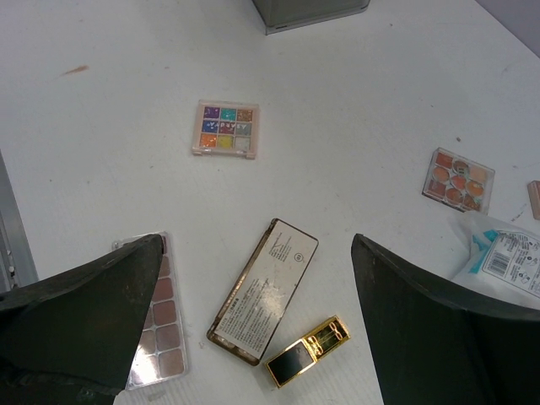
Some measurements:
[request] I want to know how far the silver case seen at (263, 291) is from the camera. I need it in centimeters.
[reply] 30.3 centimeters from the camera.
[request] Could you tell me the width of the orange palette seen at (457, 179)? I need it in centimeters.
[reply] That'd be about 7.5 centimeters.
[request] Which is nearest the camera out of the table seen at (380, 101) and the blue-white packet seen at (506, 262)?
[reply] The blue-white packet is closest.
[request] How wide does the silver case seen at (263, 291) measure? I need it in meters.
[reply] Close to 0.051 meters.
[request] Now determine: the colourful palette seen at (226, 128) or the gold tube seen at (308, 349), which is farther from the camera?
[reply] The farther one is the colourful palette.
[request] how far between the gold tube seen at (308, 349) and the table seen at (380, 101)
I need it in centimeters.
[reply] Approximately 31.4 centimeters.
